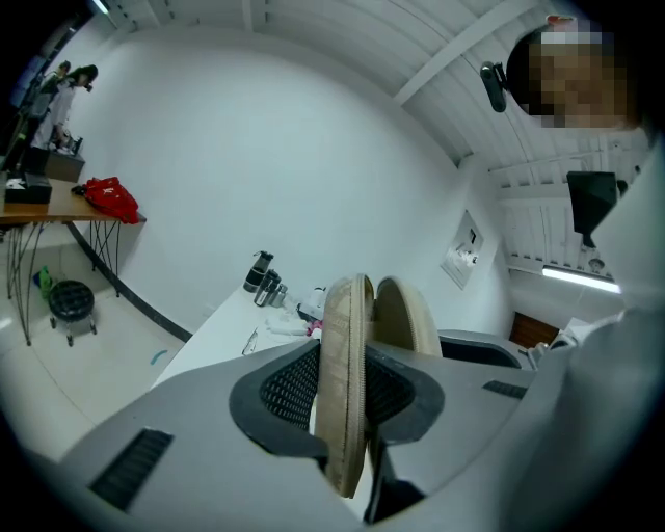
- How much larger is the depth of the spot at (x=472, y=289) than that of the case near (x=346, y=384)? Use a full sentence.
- The spot at (x=472, y=289) is farther from the camera than the case near (x=346, y=384) by 1204 millimetres.
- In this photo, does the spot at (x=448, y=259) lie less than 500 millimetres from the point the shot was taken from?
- No
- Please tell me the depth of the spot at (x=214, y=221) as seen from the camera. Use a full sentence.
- The camera's distance to the spot at (x=214, y=221) comes out to 874 millimetres.
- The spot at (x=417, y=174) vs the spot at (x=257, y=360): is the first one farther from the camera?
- Yes
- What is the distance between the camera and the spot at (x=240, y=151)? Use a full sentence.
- The spot at (x=240, y=151) has a depth from the camera of 822 millimetres.
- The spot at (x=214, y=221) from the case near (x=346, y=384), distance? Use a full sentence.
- A string stretched from the spot at (x=214, y=221) to the case near (x=346, y=384) would measure 1166 millimetres.
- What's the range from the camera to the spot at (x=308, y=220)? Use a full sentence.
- The z-distance from the camera to the spot at (x=308, y=220) is 1014 millimetres.
